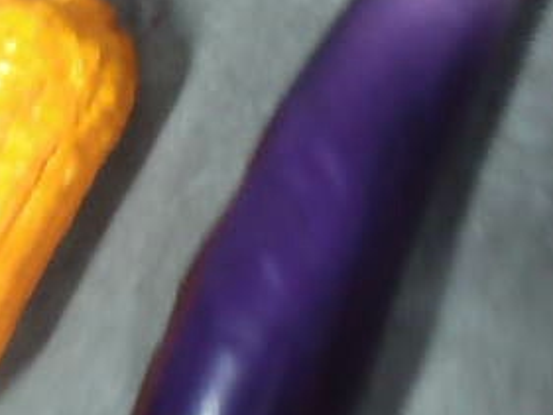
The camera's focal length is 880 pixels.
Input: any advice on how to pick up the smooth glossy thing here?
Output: grip it gently across its narrow width, since the shiny skin could be slippery or bruise.
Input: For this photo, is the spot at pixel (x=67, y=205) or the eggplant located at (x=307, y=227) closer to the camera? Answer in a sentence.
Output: The closer one is the eggplant located at (x=307, y=227).
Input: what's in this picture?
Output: a long, shiny purple eggplant lies on a grey surface, with part of a bumpy orange-yellow object at the left edge.
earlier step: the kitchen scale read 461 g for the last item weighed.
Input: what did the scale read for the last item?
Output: 461 g
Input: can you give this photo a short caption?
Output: a glossy purple eggplant beside a bumpy orange-yellow object on grey.
